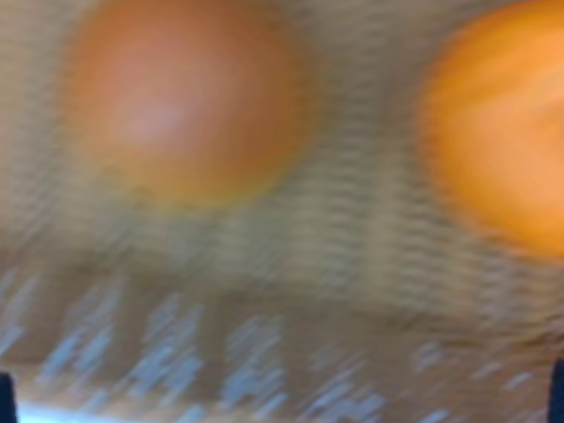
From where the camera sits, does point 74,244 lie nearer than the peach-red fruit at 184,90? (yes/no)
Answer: no
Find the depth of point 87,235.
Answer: Depth: 25.1 cm.
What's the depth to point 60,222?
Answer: It's about 25.0 cm away.
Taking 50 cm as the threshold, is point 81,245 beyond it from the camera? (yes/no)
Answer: no
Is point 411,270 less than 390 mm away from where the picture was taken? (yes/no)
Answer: yes
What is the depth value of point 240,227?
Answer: Approximately 25.1 cm.
